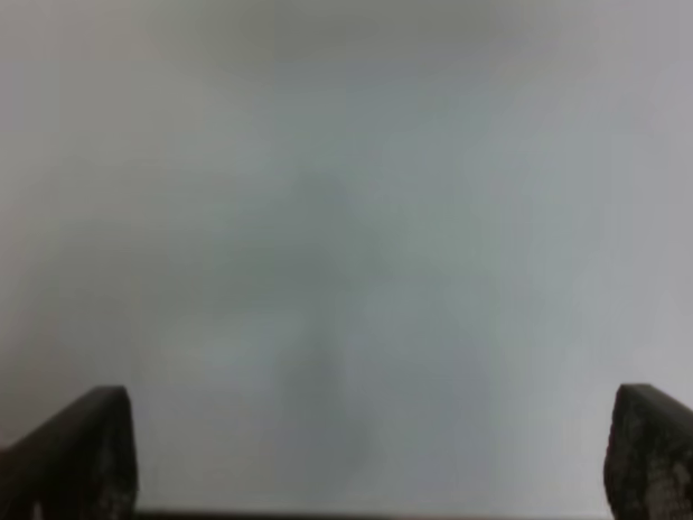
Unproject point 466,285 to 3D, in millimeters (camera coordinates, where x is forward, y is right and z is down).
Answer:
(272, 48, 10)

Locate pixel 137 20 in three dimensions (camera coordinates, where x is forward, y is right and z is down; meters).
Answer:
(0.296, -0.091, -0.104)

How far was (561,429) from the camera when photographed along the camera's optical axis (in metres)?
0.260

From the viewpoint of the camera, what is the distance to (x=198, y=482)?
26.9 cm

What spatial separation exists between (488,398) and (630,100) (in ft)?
0.435

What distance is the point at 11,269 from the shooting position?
286 millimetres

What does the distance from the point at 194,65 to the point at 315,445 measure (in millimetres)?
167

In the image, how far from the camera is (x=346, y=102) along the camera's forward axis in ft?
0.933

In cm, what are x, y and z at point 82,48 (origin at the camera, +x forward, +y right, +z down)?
(29.7, -11.5, -9.2)

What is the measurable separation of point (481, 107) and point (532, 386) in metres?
0.114

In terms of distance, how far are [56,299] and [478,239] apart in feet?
0.579

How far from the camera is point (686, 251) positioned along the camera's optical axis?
0.267m

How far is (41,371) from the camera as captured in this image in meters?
0.280

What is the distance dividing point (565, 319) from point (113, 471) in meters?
0.198

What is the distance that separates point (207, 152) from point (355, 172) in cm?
6.4

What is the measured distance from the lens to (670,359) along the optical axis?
26.0 centimetres

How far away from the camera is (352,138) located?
0.283 m

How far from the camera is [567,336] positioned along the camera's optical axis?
10.41 inches
